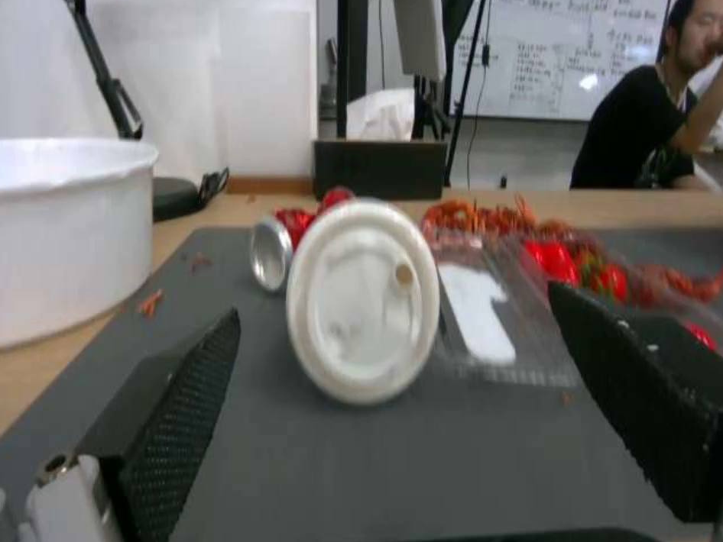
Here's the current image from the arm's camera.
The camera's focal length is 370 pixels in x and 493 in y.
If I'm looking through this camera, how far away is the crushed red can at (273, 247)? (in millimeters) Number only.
330
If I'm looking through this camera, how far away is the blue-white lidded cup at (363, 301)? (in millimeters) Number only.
209
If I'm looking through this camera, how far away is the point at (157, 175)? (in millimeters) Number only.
703
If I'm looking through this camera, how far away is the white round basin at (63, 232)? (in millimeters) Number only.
258
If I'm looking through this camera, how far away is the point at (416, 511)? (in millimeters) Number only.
169
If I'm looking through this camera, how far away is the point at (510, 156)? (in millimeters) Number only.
2837
